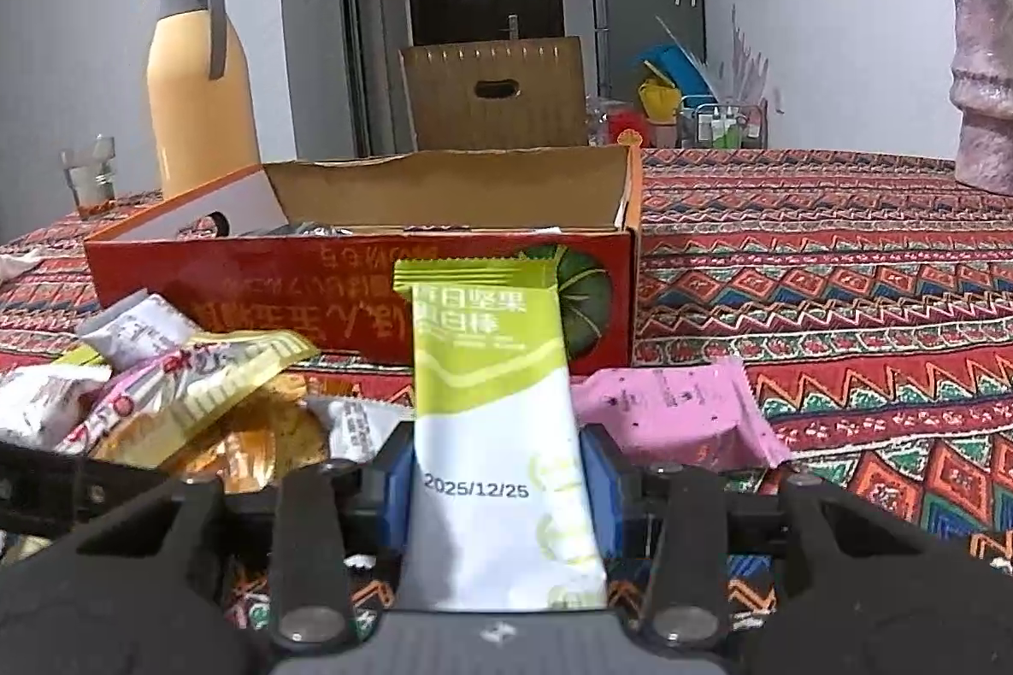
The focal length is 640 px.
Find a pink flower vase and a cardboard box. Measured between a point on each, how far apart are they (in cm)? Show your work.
Pink flower vase: pixel (1000, 32), depth ≈ 50.4 cm
Cardboard box: pixel (473, 93), depth ≈ 130.7 cm
Difference across the image ≈ 63.0 cm
Depth difference = 130.7 - 50.4 = 80.3 cm
Distance = √(difference across the image² + depth difference²) = √(63.0² + 80.3²) = 102.1 cm
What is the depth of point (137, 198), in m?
0.835
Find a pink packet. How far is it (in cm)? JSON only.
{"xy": [692, 417], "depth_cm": 20.5}
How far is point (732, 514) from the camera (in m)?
0.086
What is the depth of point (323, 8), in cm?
312.2
